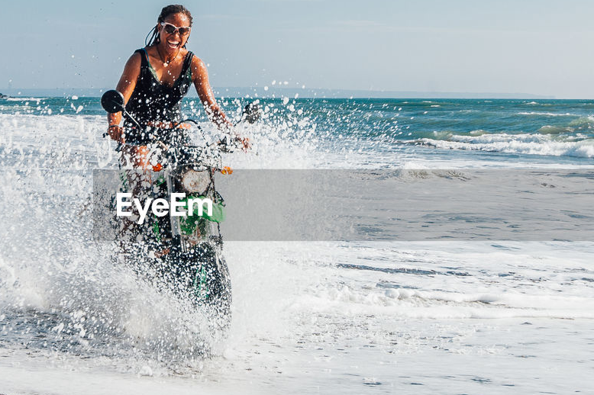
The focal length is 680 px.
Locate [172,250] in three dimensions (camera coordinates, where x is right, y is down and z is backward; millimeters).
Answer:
(-785, 333, -4195)

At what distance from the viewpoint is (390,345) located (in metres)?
4.33

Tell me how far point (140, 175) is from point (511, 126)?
96.4 feet

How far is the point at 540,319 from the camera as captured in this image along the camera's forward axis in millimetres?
5065

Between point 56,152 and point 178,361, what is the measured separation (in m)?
3.96

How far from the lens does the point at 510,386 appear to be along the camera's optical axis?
3.72 m

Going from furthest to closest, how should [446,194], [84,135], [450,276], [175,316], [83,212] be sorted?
[446,194] → [84,135] → [450,276] → [83,212] → [175,316]

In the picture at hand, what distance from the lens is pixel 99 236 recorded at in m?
4.92

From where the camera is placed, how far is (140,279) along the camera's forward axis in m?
4.35

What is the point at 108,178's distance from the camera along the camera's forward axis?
512 centimetres

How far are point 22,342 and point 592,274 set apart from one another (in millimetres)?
5090

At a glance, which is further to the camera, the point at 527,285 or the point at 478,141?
the point at 478,141

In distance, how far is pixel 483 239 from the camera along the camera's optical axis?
798 centimetres

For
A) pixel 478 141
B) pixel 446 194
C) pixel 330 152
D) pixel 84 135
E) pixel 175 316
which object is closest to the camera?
pixel 175 316

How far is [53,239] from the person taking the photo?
5.29m

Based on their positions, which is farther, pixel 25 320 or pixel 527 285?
pixel 527 285

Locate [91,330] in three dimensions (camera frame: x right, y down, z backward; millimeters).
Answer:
(-1323, 857, -4245)

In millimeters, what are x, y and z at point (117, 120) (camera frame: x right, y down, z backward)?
(-1151, -498, -4271)

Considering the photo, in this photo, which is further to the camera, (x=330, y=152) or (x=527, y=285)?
(x=330, y=152)

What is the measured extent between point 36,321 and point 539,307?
372 cm

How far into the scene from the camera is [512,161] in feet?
65.8

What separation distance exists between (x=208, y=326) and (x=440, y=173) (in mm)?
11719

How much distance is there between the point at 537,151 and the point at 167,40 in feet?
69.0
